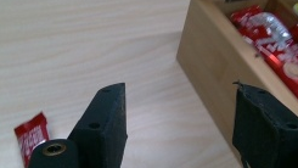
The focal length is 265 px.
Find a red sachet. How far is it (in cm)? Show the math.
Location: (31, 135)
Opposite edges: (19, 144), (49, 135)
Apparent span = √((49 - 19)² + (144 - 135)²) = 31 px
True span ≈ 2.3 cm
Distance = focal length × true span / apparent span = 265 × 2.3 / 31 = 19.7 cm
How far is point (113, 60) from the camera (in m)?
0.264
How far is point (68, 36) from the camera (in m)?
0.279
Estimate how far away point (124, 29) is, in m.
0.297
